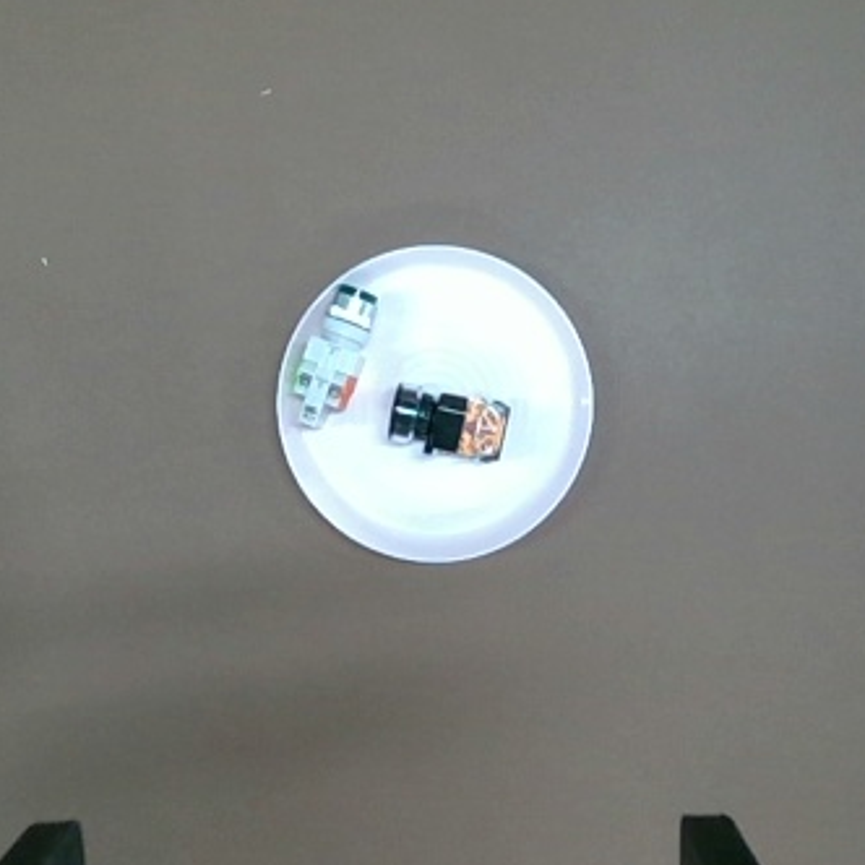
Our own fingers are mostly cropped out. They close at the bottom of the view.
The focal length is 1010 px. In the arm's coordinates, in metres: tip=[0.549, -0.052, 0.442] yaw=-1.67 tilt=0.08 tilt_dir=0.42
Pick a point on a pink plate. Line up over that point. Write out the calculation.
Pink plate: at (444, 514)
Going straight down, the gripper lands at: (454, 536)
Offset right in the picture ≈ -0.006 m
Offset up in the picture ≈ 0.012 m
Picture right, in the arm's axes = (cos(yaw), sin(yaw)) = (cos(-1.67), sin(-1.67)) = (-0.099, -0.995)
Picture up, in the arm's axes = (-sin(yaw), cos(yaw)) = (0.995, -0.099)
Move = offset right * picture right + offset up * picture up = -0.006 * (-0.099, -0.995) + 0.012 * (0.995, -0.099) = (0.013, 0.005) m
New position = tip + move = (0.549, -0.052) + (0.013, 0.005) = (0.562, -0.047) m
Length of the move = sqrt(0.013^2 + 0.005^2) = 0.014 m
Lined up before the move (within 0.02 m)? 0.014 < 0.02, so yes
